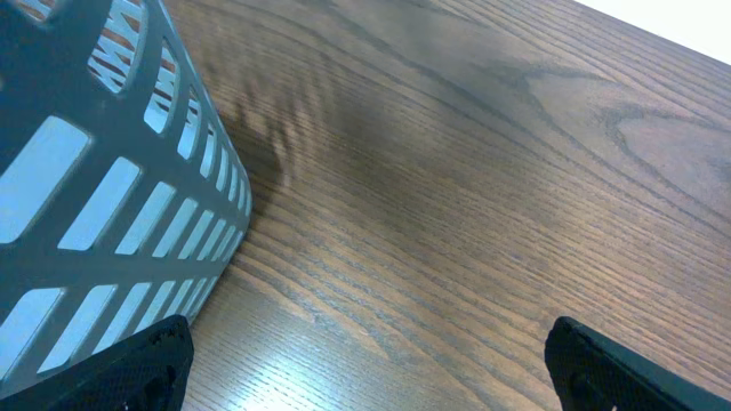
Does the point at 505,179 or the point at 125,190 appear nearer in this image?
the point at 125,190

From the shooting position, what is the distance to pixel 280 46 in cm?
31.8

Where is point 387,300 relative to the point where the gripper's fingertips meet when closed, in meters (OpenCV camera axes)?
(0.015, 0.036, 0.179)

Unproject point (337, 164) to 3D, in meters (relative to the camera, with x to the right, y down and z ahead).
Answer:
(-0.025, -0.033, 0.296)

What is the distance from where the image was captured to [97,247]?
9.7 cm

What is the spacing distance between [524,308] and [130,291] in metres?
0.253

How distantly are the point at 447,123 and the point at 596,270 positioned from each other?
163mm

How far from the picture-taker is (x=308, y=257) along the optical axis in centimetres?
27.9

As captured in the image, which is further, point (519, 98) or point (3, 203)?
point (519, 98)

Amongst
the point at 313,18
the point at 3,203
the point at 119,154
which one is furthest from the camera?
the point at 313,18

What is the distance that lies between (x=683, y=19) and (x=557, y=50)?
12.3 centimetres

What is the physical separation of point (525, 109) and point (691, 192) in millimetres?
149

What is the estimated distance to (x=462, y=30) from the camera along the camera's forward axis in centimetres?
32.7

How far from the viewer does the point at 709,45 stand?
1.079ft

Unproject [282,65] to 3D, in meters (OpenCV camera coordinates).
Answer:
(-0.073, -0.120, 0.314)

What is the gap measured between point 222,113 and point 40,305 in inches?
9.50

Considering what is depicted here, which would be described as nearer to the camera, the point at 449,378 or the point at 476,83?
the point at 449,378

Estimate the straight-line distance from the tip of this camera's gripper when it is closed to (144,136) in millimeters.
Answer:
78

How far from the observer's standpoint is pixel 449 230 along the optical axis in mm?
287

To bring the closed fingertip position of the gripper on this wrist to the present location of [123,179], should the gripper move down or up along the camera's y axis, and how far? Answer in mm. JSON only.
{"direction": "up", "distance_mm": 41}

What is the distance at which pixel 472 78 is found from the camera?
31.7 cm

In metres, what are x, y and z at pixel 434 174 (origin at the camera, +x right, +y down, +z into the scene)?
(0.053, -0.026, 0.297)

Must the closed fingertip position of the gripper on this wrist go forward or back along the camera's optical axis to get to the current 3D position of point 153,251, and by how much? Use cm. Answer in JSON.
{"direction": "forward", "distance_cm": 3.3}

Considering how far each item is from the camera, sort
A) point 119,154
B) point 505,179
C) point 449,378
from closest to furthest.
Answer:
point 119,154 → point 449,378 → point 505,179

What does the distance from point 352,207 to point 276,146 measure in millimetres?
78

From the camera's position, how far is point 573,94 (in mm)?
316

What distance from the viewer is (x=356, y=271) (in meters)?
0.278
